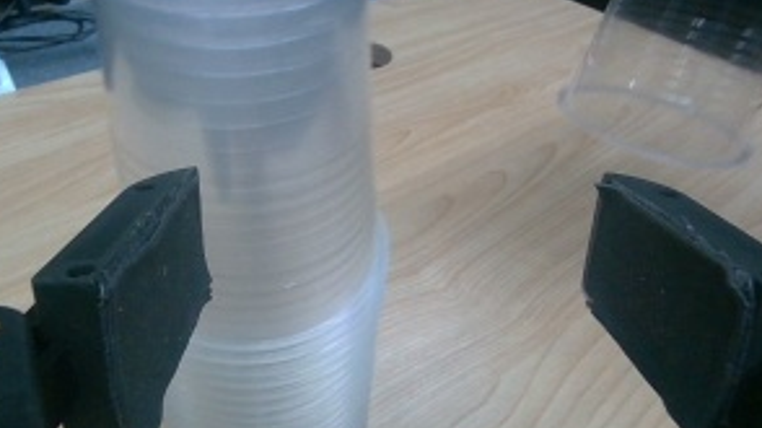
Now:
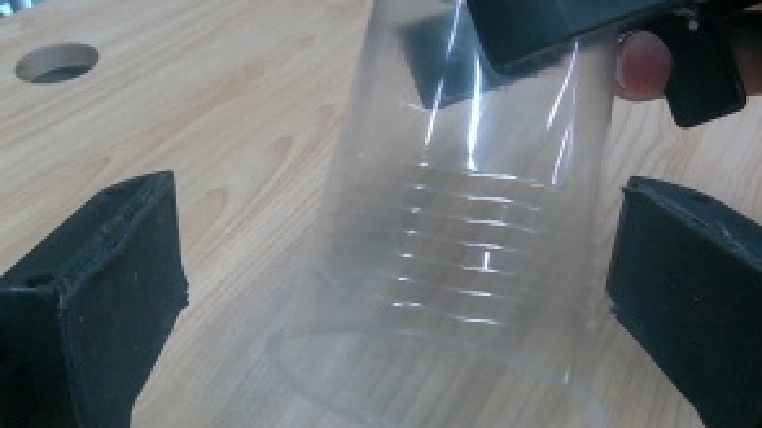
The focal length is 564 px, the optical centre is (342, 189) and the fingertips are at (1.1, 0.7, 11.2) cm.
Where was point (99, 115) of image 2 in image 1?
[397, 99]
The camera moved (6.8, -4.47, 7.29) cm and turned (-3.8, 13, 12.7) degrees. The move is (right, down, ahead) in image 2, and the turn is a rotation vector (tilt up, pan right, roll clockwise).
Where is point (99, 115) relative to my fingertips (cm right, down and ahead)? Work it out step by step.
Same point in image 1: (397, 99)
Lens distortion: small
With the camera's turn undone = (397, 99) rotated by (3.8, -13, -12.7) degrees = (243, 64)
Disparity in x = 243 - 99 = 144 px
Pixels from centre = 243 - 342 = -99 px
Depth = (focal length * move right - pixels from centre * move ahead) / disparity = (564 * 6.8 - (-99) * 7.29) / 144 = (3835.2 - (-721.71)) / 144 = 4556.91 / 144 = 31.6 cm
Right of the camera = (x - centre x) * depth / focal length = (99 - 342) * 31.6 / 564 = -13.6 cm
Down from the camera = (y - centre y) * depth / focal length = (115 - 189) * 31.6 / 564 = -4.1 cm
Offset = (right, down, depth) - fingertips = (-13.6, -4.1, 31.6) - (1.1, 0.7, 11.2) = (-14.7, -4.8, 20.4) cm
Between the fingers? no
